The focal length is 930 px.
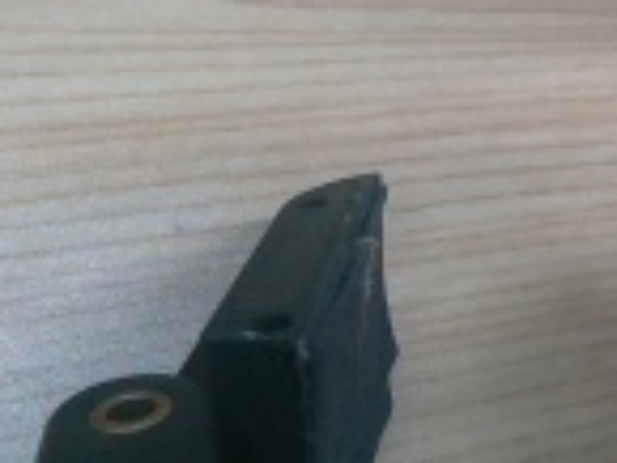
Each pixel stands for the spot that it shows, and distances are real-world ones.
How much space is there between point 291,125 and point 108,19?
0.029 m

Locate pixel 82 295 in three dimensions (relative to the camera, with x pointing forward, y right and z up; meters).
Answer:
(0.111, -0.024, -0.007)

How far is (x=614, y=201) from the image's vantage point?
12.3 centimetres

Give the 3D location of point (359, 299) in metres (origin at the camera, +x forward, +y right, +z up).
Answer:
(0.085, 0.005, -0.006)

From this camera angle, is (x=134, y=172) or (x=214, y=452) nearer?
(x=214, y=452)

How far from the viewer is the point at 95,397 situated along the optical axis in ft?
0.240

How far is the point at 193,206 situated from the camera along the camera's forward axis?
0.118 meters

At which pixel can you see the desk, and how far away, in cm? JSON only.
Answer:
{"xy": [19, 36], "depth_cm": 12.9}

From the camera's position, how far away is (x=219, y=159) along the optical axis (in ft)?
0.398

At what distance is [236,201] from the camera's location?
118 millimetres

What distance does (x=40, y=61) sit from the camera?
0.127 m

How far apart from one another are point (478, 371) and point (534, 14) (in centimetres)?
6.1

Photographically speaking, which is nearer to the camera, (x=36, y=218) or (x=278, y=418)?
(x=278, y=418)

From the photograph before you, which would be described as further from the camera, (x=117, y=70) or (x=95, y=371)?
(x=117, y=70)

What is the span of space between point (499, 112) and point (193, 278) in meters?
0.049

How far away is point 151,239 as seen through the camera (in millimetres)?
115

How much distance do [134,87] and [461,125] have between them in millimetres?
43

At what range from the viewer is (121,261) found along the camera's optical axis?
113mm
